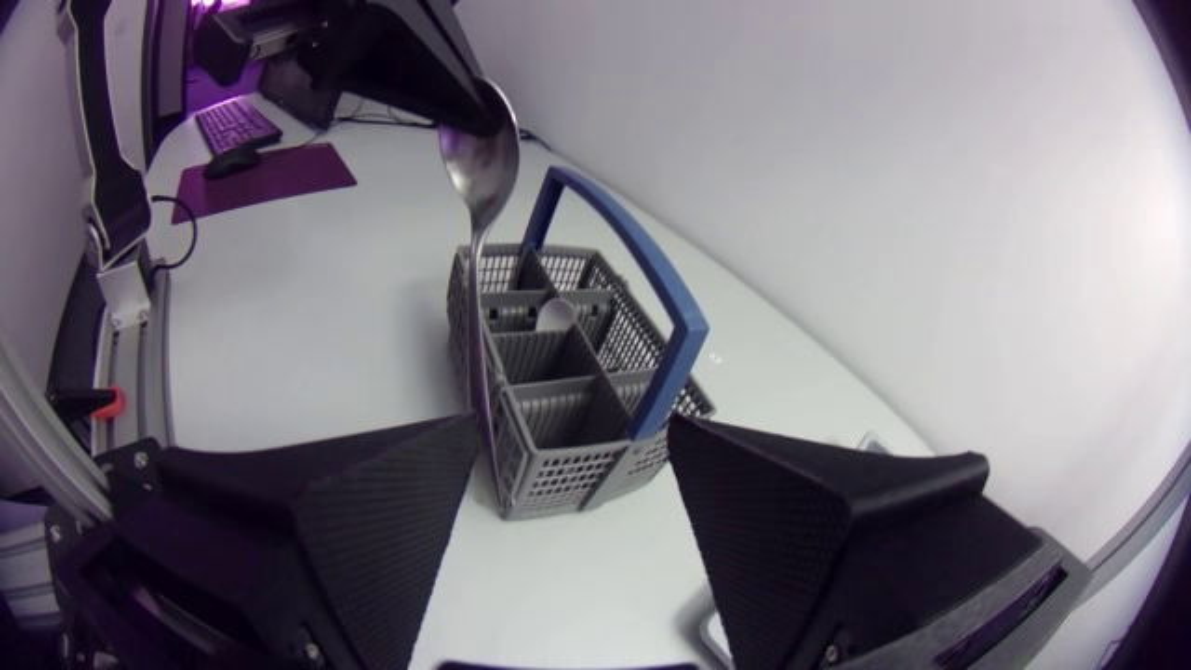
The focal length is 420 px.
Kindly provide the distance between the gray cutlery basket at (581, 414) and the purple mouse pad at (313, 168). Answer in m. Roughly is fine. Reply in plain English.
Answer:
Just about 0.70 m.
